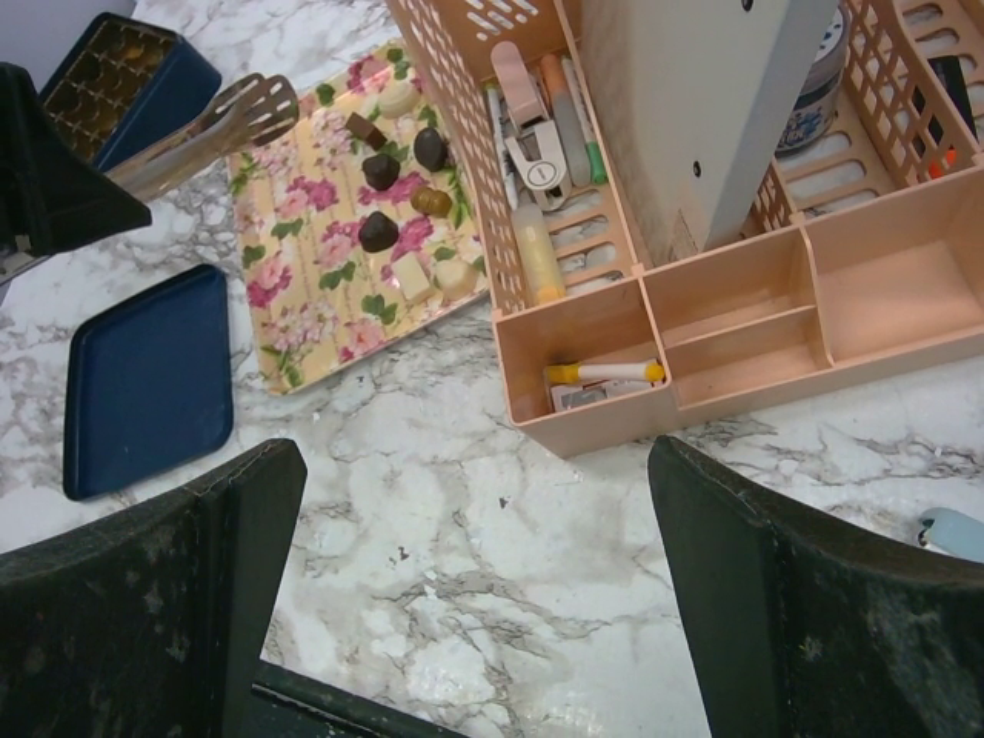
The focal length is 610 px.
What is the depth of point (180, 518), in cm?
9.4
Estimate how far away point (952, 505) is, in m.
0.305
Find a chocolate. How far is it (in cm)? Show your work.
Pixel: (377, 234)
Edges: (363, 248), (391, 220)
Size in pixels = √((391 − 363)² + (248 − 220)²) = 40 px
Physical size ≈ 3.2 cm
Depth = focal length × physical size ÷ size in pixels = 610 × 3.2 ÷ 40 = 48.8 cm
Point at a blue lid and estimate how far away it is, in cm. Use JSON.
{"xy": [148, 403], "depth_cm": 54.1}
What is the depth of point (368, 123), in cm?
51.7
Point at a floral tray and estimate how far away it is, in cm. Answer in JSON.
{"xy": [329, 306], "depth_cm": 49.5}
